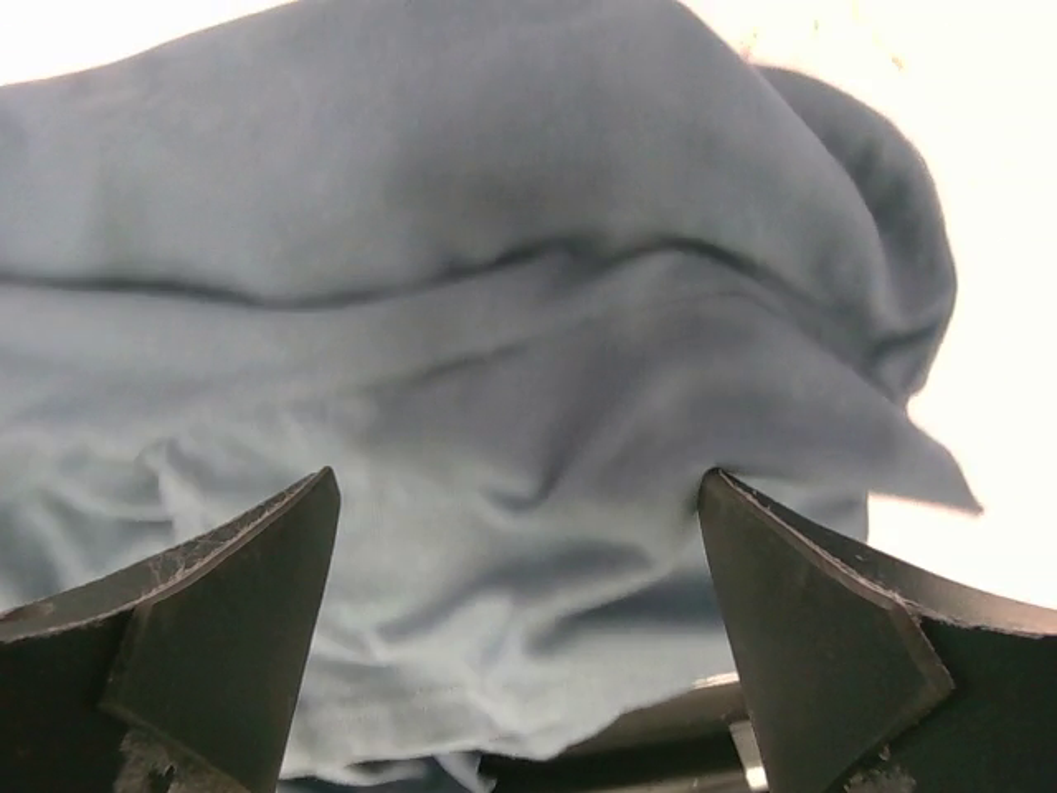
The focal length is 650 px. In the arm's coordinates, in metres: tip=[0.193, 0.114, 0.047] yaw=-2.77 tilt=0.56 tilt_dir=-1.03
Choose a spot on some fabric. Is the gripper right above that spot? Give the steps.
Fabric: at (519, 263)
Where the gripper would land: (524, 460)
Offset right in the picture ≈ -0.001 m
Offset up in the picture ≈ 0.049 m
Picture right, in the arm's axes = (cos(yaw), sin(yaw)) = (cos(-2.77), sin(-2.77)) = (-0.932, -0.363)
Picture up, in the arm's axes = (-sin(yaw), cos(yaw)) = (0.363, -0.932)
Move = offset right × picture right + offset up × picture up = -0.001 × (-0.932, -0.363) + 0.049 × (0.363, -0.932) = (0.019, -0.045) m
New position = tip + move = (0.193, 0.114) + (0.019, -0.045) = (0.212, 0.069) m
Distance to move = √(0.019² + (-0.045)²) = 0.049 m
Lined up (within 0.02 m)? 0.049 ≥ 0.02, so no
